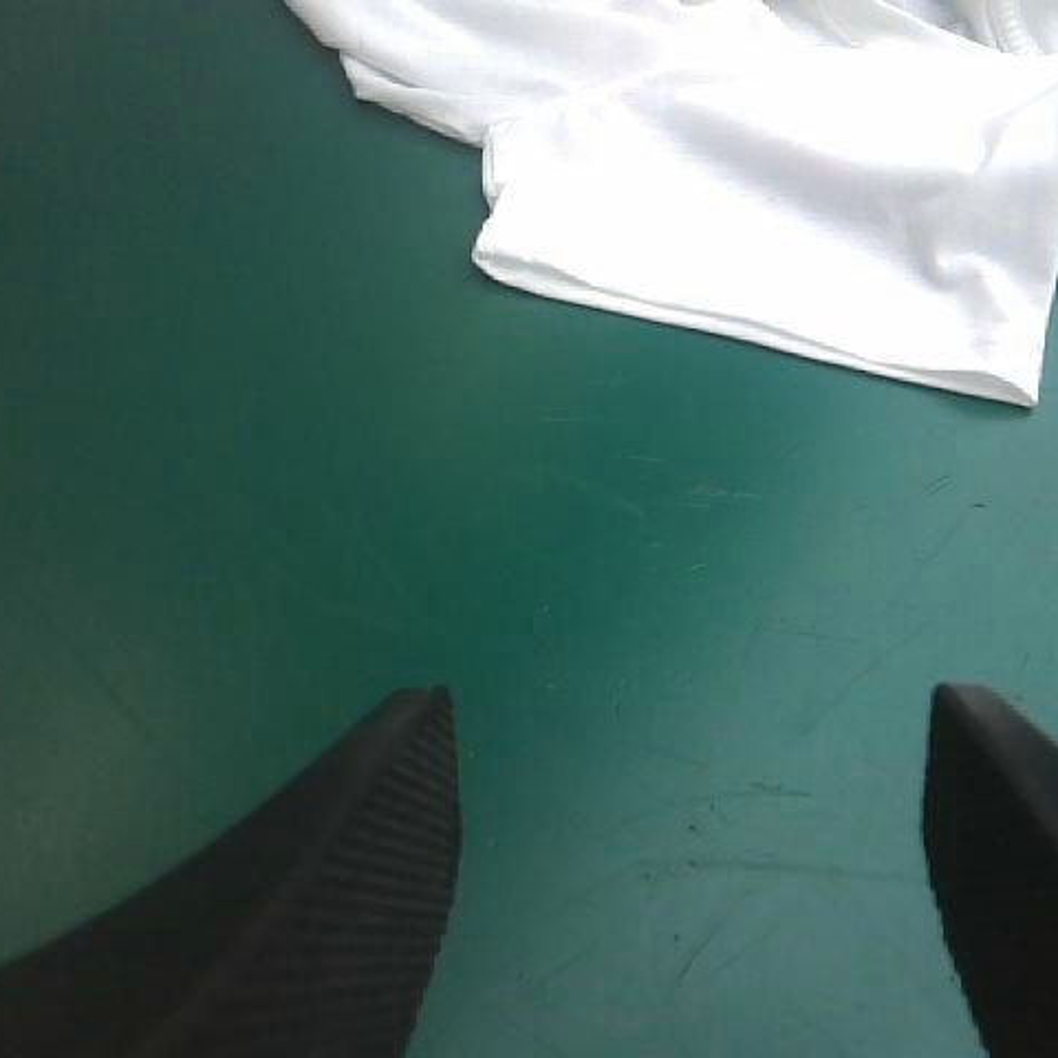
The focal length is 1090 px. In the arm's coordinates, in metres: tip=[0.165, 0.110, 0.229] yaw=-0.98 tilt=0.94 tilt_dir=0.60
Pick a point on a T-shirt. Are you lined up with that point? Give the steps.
T-shirt: pixel (829, 199)
Where the gripper would land if it went straight down: (677, 984)
Gap right in the image ≈ 0.049 m
Gap up in the image ≈ 0.243 m
Image right, in the arm's axes = (cos(yaw), sin(yaw)) = (cos(-0.98), sin(-0.98)) = (0.557, -0.830)
Image up, in the arm's axes = (-sin(yaw), cos(yaw)) = (0.830, 0.557)
Move = gap right × image right + gap up × image up = 0.049 × (0.557, -0.830) + 0.243 × (0.830, 0.557) = (0.229, 0.095) m
Goal = tip + move = (0.165, 0.110) + (0.229, 0.095) = (0.394, 0.205) m
Distance to move = √(0.229² + 0.095²) = 0.248 m
Lined up (within 0.02 m)? 0.248 ≥ 0.02, so no
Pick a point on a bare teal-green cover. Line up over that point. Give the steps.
Bare teal-green cover: pixel (303, 441)
Where the gripper would land if it went straight down: (677, 984)
Gap right in the image ≈ -0.113 m
Gap up in the image ≈ 0.146 m
Image right, in the arm's axes = (cos(yaw), sin(yaw)) = (cos(-0.98), sin(-0.98)) = (0.557, -0.830)
Image up, in the arm's axes = (-sin(yaw), cos(yaw)) = (0.830, 0.557)
Move = gap right × image right + gap up × image up = -0.113 × (0.557, -0.830) + 0.146 × (0.830, 0.557) = (0.058, 0.175) m
Goal = tip + move = (0.165, 0.110) + (0.058, 0.175) = (0.223, 0.285) m
Distance to move = √(0.058² + 0.175²) = 0.184 m
Lined up to begin with (within 0.02 m)? 0.184 ≥ 0.02, so no
